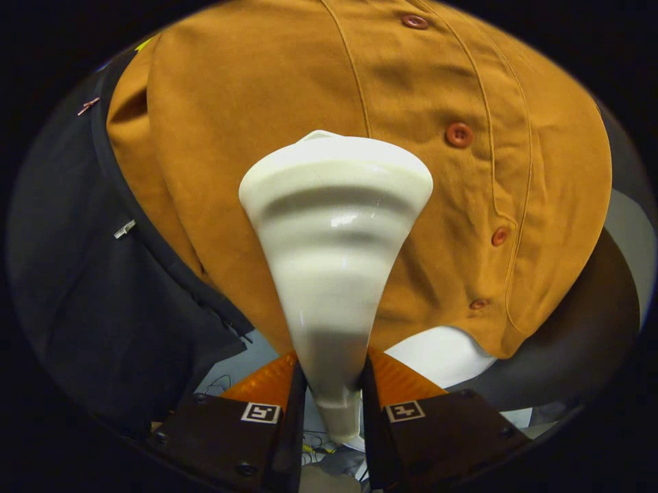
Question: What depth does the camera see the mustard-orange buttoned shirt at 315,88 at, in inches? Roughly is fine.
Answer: 3

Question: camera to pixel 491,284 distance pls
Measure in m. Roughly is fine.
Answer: 0.14

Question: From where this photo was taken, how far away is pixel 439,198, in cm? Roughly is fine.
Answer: 11

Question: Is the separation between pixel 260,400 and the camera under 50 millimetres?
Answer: no

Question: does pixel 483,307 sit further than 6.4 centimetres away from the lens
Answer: yes

